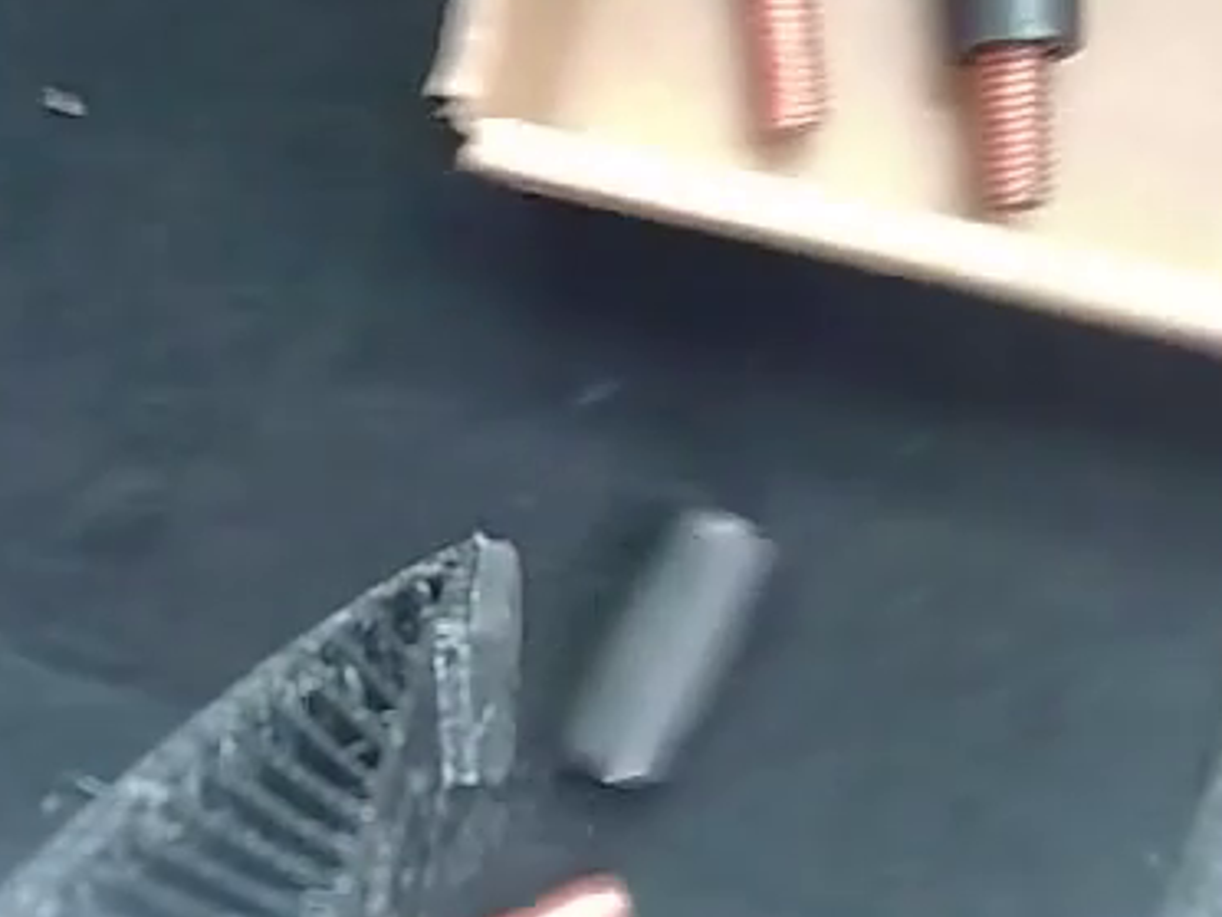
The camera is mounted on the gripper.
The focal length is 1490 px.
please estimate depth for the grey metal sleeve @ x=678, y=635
Looks like 20.3 centimeters.
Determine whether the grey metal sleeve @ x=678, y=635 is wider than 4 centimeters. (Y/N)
N
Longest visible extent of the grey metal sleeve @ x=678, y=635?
I'd say 4.1 centimeters.
